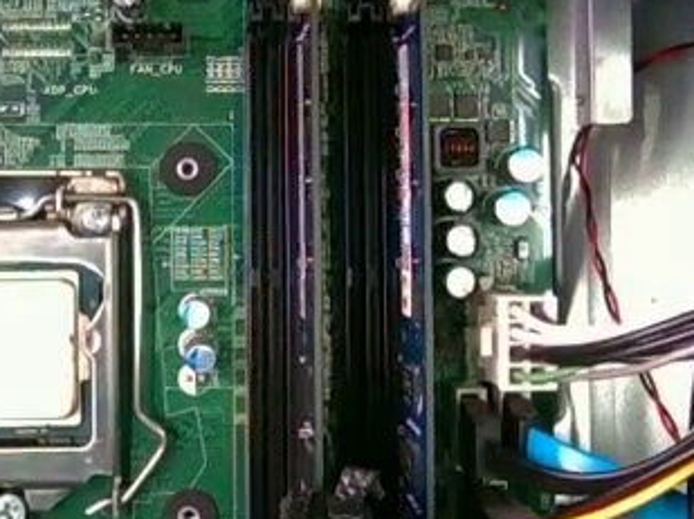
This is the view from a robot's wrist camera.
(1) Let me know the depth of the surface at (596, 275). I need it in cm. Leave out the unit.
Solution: 21.4
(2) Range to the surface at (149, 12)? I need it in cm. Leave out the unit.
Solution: 18.8
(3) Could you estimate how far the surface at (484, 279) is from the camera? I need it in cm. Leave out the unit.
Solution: 19.2
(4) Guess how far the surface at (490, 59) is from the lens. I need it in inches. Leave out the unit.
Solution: 7.8
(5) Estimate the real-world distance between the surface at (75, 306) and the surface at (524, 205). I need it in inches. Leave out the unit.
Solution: 3.8
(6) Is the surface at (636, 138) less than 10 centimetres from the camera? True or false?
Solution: false
